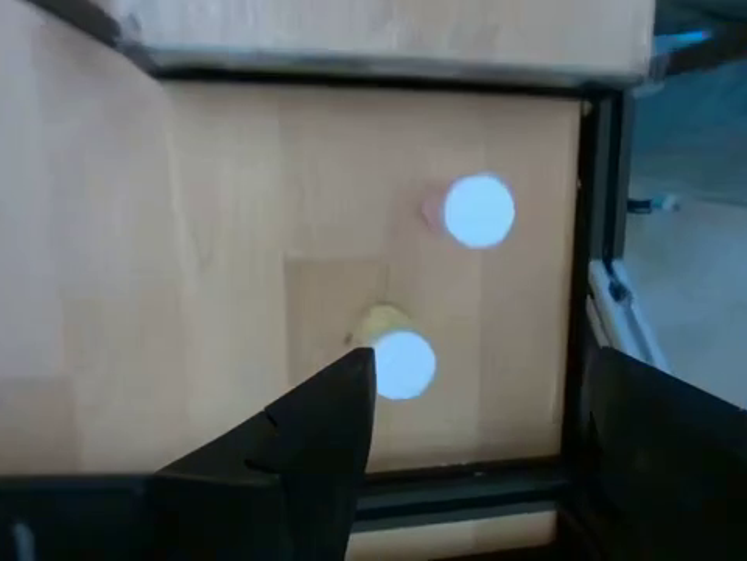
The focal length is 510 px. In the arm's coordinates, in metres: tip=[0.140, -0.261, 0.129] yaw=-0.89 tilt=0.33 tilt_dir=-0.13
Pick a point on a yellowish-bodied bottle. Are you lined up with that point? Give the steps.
Yellowish-bodied bottle: at (396, 362)
Spot straight below the gripper: (384, 291)
Gap right in the picture ~ -0.005 m, ignoring height (the point only appears right of the landing spot because of the viewpoint)
Gap up in the picture ~ -0.018 m
Picture right, in the arm's axes = (cos(yaw), sin(yaw)) = (cos(-0.89), sin(-0.89)) = (0.629, -0.777)
Picture up, in the arm's axes = (-sin(yaw), cos(yaw)) = (0.777, 0.629)
Move = gap right * picture right + gap up * picture up = -0.005 * (0.629, -0.777) + (-0.018) * (0.777, 0.629) = (-0.017, -0.007) m
Goal = tip + move = (0.140, -0.261) + (-0.017, -0.007) = (0.123, -0.268) m
Length of the move = sqrt((-0.017)**2 + (-0.007)**2) = 0.018 m
Lined up (within 0.02 m)? 0.018 < 0.02, so yes
